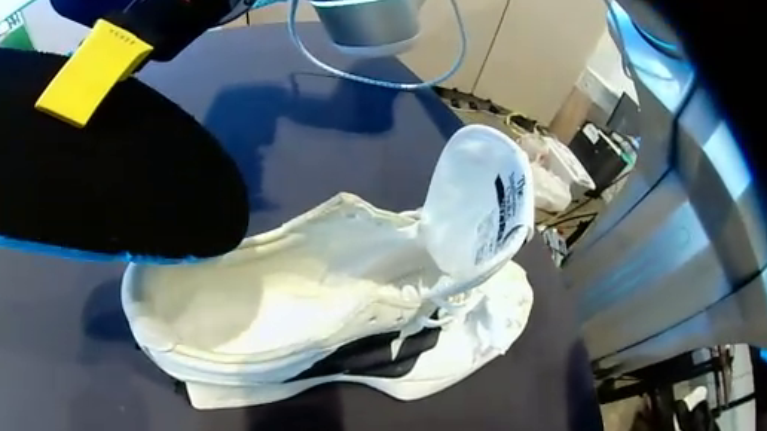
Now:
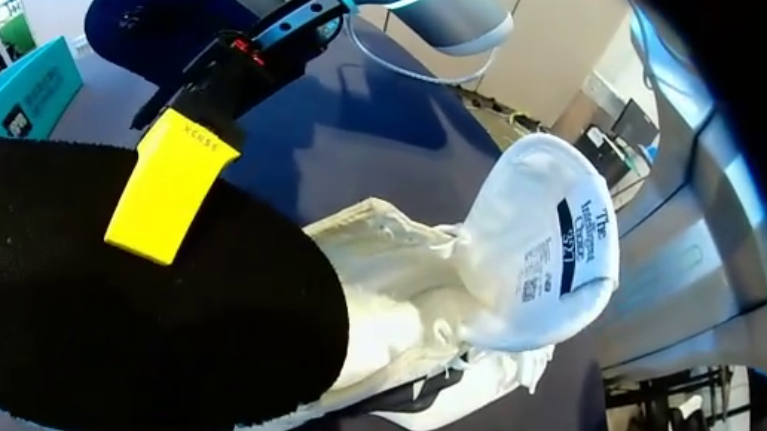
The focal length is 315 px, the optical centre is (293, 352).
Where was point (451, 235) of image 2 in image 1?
[414, 218]
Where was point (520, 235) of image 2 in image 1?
[471, 211]
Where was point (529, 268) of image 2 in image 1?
[480, 237]
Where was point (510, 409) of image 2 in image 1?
[497, 389]
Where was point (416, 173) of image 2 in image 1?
[402, 174]
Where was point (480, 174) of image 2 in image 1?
hidden
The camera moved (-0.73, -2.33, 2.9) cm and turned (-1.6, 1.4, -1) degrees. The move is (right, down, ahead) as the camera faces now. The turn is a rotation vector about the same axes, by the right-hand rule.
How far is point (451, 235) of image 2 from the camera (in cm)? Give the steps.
In image 1: (414, 218)
Lens distortion: too large to triangulate
Depth ~ 12.2 cm
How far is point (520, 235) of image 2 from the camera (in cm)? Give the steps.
In image 1: (471, 211)
Lens distortion: too large to triangulate
Depth ~ 9.2 cm
